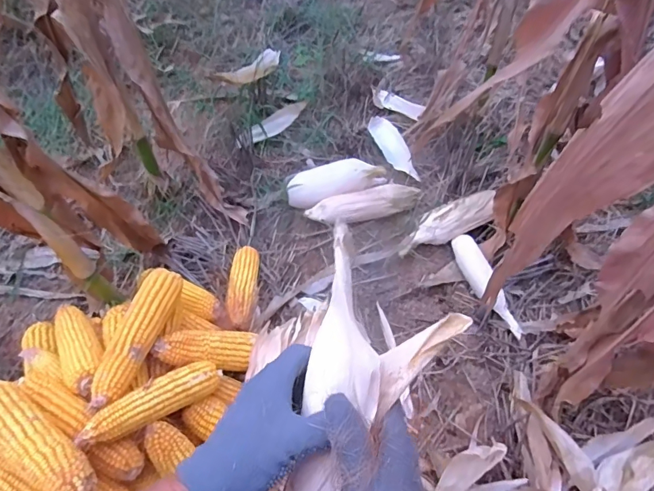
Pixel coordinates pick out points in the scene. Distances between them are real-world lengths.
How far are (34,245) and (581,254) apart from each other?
116.3cm

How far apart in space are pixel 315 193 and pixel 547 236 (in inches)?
24.64

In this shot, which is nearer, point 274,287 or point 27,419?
point 27,419

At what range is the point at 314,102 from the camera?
4.131ft

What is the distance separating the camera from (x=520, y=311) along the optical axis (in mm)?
929

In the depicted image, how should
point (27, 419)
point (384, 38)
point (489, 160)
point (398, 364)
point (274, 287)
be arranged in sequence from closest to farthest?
point (398, 364) < point (27, 419) < point (274, 287) < point (489, 160) < point (384, 38)

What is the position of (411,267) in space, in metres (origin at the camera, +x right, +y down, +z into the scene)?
(0.181, 0.047, 0.973)

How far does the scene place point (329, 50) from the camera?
1329 millimetres

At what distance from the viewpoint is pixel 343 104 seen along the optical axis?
1221 millimetres

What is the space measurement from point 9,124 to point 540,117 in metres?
0.750

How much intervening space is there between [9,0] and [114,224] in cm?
100.8

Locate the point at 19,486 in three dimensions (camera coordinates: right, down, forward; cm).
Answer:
(-36.5, 28.6, 53.7)

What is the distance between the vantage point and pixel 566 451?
2.217ft

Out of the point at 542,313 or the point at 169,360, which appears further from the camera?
the point at 542,313

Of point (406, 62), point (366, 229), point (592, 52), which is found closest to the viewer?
point (592, 52)

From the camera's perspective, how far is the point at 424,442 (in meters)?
0.778

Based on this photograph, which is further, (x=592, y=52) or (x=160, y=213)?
(x=160, y=213)

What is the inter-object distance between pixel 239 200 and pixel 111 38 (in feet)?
1.320

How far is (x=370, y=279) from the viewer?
959 millimetres

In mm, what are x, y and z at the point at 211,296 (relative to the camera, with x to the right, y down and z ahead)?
(-221, 97, 863)

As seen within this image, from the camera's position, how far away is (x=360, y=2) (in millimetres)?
1592

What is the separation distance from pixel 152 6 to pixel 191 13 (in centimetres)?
12.5

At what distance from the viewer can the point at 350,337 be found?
329 millimetres
